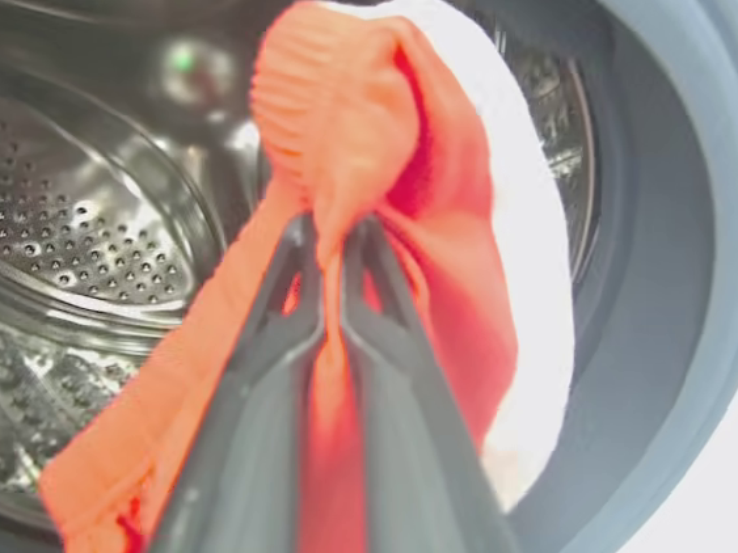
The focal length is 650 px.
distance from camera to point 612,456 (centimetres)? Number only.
28.1
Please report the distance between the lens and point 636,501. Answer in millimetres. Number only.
272
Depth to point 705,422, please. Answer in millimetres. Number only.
253
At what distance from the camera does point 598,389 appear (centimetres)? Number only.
29.5
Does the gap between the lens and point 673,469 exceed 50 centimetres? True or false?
False
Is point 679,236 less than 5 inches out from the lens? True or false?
False
